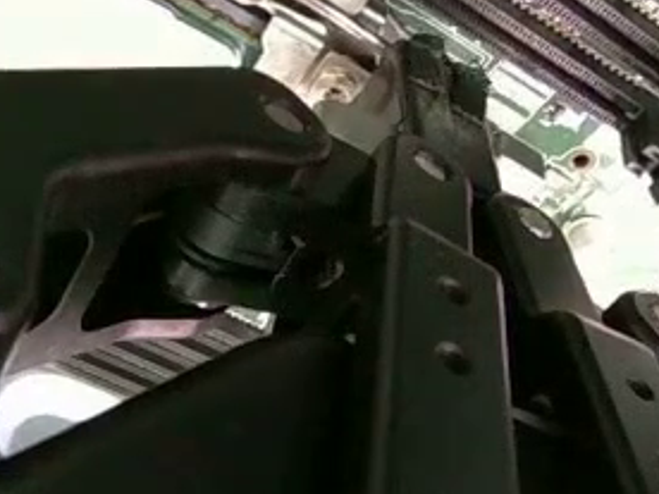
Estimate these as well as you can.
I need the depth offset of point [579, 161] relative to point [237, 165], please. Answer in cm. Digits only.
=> 5.8
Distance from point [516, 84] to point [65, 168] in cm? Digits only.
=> 9.0
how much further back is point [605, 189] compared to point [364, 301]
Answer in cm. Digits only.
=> 7.4
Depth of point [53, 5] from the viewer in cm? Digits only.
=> 15.0
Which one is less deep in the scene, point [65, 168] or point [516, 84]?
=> point [65, 168]
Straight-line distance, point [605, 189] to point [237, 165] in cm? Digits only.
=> 8.6
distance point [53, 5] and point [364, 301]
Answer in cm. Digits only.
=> 8.1
